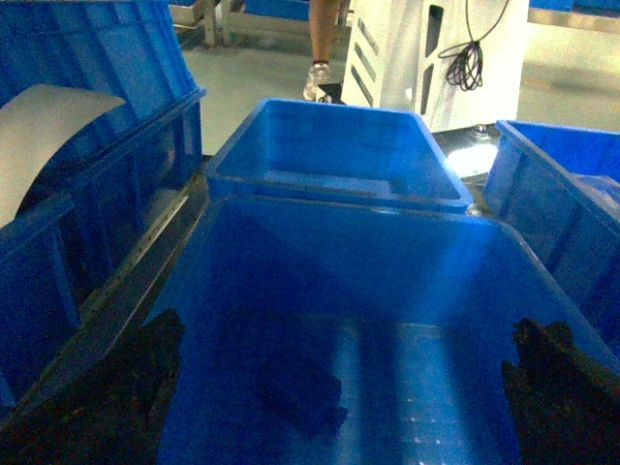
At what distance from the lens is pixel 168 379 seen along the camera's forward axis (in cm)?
9.1

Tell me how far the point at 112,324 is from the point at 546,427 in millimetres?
482

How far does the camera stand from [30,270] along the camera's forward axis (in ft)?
1.172

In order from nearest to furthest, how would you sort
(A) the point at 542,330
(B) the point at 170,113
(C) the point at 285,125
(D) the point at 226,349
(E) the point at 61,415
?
1. (E) the point at 61,415
2. (A) the point at 542,330
3. (D) the point at 226,349
4. (B) the point at 170,113
5. (C) the point at 285,125

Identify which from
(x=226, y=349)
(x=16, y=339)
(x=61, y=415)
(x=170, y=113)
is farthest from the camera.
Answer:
(x=170, y=113)

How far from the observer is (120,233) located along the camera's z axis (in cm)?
54.0

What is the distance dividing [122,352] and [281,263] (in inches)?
14.80

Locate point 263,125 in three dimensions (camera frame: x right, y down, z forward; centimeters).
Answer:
(-11.0, -23.4, 78.1)

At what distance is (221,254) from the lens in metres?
0.406

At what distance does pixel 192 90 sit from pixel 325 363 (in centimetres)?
57.9

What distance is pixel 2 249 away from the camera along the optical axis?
1.019ft

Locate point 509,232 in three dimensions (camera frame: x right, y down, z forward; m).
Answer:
(0.200, -0.011, 0.413)

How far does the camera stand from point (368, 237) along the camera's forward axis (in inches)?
17.15

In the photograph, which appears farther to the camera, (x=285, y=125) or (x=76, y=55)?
(x=285, y=125)

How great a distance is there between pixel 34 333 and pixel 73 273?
0.080m

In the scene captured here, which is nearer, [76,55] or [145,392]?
[145,392]

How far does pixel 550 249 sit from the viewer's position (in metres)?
0.591

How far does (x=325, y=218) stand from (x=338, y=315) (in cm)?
13.8

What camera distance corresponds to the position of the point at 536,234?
2.093ft

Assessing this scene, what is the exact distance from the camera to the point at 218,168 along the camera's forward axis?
48.8 centimetres

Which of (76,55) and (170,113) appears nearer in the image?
(76,55)

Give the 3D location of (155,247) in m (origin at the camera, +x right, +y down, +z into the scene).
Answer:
(-0.247, 0.007, 0.591)

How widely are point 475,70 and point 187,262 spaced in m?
1.057
